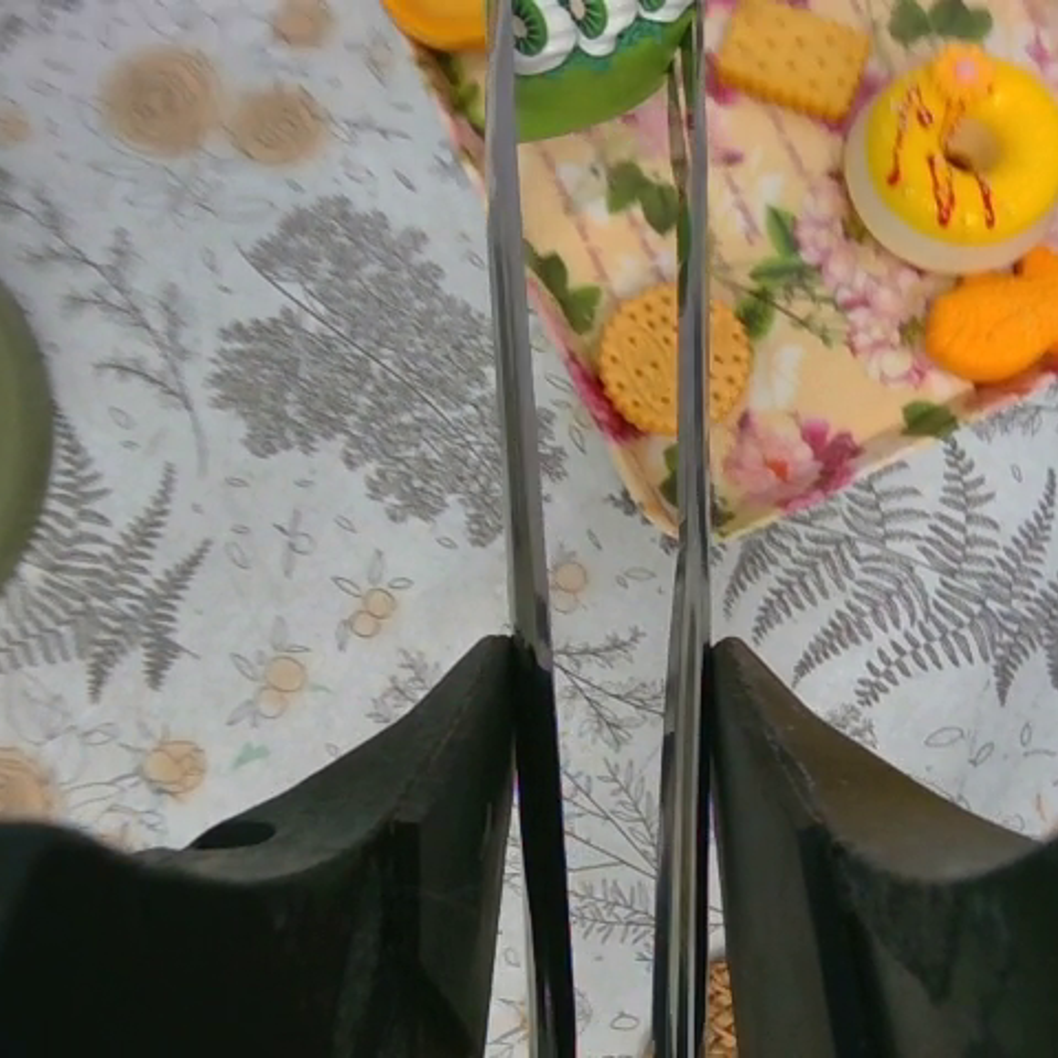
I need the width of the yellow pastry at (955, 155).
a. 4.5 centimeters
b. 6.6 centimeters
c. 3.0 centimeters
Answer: b
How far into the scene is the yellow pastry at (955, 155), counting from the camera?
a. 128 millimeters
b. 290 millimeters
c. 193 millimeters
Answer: b
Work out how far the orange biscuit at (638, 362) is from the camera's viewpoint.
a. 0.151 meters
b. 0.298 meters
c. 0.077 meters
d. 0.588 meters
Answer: b
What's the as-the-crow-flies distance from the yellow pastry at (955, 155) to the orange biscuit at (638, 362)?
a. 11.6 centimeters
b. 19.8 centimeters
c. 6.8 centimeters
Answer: a
